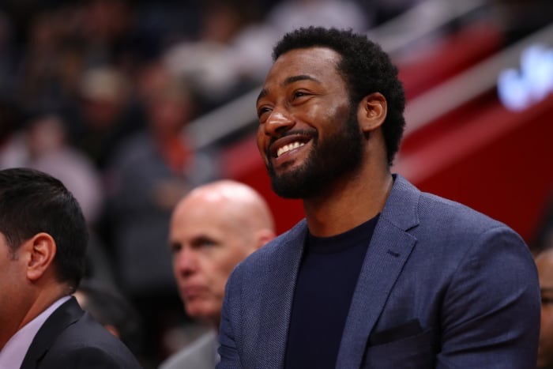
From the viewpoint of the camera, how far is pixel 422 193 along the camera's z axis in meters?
4.89

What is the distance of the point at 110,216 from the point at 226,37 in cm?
334

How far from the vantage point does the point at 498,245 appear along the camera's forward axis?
14.4 ft

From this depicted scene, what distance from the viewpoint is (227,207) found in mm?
7527

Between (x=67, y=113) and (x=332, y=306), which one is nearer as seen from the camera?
(x=332, y=306)

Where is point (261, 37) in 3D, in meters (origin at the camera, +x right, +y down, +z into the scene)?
(-0.12, -1.16, 15.69)

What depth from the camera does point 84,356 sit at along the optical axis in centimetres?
484

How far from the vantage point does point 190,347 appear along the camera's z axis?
7.80m

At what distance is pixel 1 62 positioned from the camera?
18031mm

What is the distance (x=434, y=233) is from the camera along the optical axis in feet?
14.9

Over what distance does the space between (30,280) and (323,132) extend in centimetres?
94

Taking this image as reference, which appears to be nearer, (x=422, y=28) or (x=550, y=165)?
(x=550, y=165)

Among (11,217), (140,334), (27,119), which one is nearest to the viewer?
(11,217)

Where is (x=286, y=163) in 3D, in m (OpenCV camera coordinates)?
(0.02, -0.05, 4.83)

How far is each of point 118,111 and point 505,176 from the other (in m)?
3.55

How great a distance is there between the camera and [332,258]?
4.90 m

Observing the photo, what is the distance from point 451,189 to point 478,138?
21.8 inches

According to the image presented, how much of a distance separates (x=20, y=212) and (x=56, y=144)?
341 inches

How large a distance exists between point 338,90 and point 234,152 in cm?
891

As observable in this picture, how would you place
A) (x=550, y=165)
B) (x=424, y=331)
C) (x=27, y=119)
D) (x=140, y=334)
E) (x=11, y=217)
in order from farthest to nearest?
(x=27, y=119) > (x=550, y=165) > (x=140, y=334) > (x=11, y=217) > (x=424, y=331)

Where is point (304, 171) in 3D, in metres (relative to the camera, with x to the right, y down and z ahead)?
(0.07, -0.03, 4.77)

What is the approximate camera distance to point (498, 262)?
171 inches
